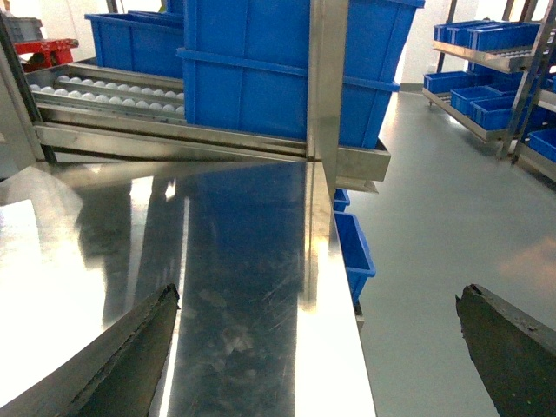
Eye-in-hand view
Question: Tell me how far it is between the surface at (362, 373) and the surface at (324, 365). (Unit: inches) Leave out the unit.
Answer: 1.4

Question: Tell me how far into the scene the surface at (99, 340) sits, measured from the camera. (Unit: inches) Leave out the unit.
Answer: 3.0

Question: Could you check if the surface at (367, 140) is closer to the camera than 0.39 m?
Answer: No.

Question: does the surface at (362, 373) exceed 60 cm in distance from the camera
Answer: No.

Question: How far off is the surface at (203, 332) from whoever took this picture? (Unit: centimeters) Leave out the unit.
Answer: 35.5

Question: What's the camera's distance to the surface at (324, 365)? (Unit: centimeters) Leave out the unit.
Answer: 32.3

